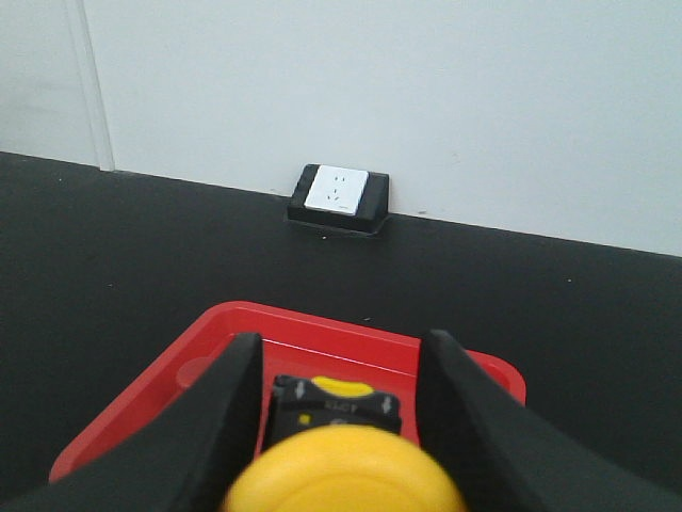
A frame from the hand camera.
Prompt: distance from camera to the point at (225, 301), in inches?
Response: 26in

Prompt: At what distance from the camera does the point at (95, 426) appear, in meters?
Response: 0.43m

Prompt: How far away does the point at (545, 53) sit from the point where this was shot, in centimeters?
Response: 72cm

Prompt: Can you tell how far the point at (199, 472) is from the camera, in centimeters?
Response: 7cm

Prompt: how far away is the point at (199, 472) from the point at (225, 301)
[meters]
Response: 0.60m

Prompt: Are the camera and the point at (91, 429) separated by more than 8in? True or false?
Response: True

